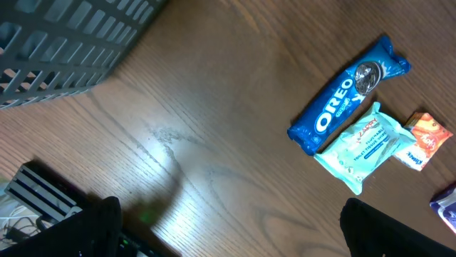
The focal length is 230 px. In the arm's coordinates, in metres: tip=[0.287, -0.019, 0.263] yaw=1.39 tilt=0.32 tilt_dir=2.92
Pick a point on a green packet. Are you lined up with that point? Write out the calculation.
Green packet: pixel (375, 138)
Spot straight below the gripper: (227, 126)
Offset right in the image ≈ 0.209 m
Offset up in the image ≈ -0.009 m
Image right, in the arm's axes = (cos(yaw), sin(yaw)) = (cos(1.39), sin(1.39)) = (0.180, 0.984)
Image up, in the arm's axes = (-sin(yaw), cos(yaw)) = (-0.984, 0.180)
Move = offset right × image right + offset up × image up = 0.209 × (0.180, 0.984) + (-0.009) × (-0.984, 0.180) = (0.046, 0.204) m
Goal = tip + move = (0.287, -0.019) + (0.046, 0.204) = (0.333, 0.185) m
Distance to move = √(0.046² + 0.204²) = 0.209 m
Lined up (within 0.02 m)? 0.209 ≥ 0.02, so no
